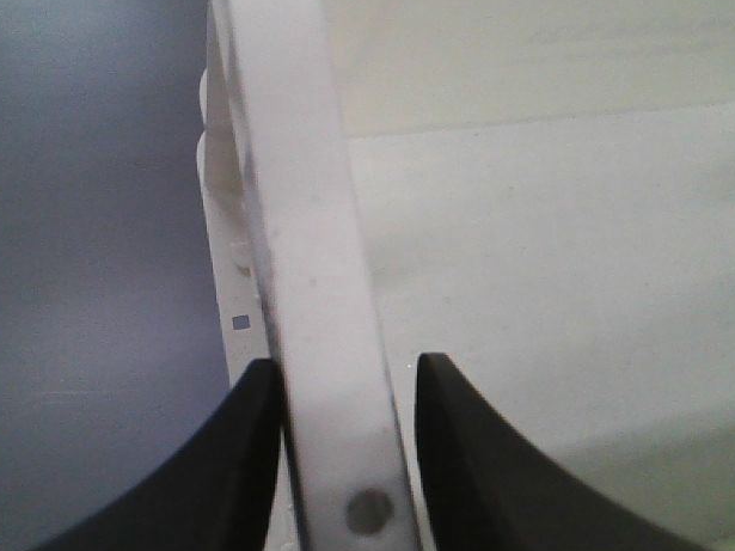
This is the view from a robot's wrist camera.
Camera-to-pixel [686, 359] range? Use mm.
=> 361
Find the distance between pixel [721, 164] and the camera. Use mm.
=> 382
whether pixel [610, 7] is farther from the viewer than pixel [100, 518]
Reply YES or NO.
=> YES.
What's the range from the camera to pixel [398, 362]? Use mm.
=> 291
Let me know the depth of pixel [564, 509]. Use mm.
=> 68
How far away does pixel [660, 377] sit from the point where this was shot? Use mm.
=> 354
